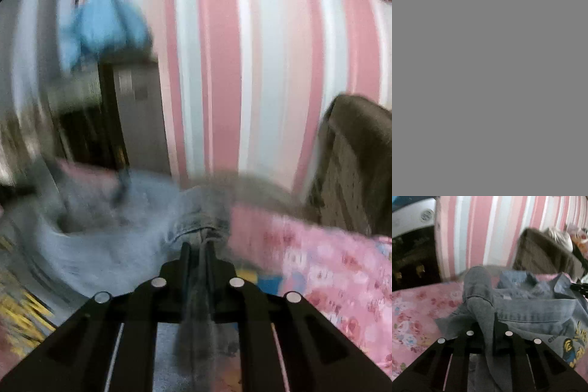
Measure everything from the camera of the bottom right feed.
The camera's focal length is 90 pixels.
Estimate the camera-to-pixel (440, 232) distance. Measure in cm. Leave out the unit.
45.0
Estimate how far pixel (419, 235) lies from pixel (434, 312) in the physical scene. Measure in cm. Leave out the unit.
26.5
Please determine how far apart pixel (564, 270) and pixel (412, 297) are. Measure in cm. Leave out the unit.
76.7
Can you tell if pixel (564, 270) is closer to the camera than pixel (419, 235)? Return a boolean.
false
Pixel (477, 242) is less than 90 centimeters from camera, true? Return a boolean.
true
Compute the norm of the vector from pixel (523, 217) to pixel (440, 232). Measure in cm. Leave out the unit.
65.5
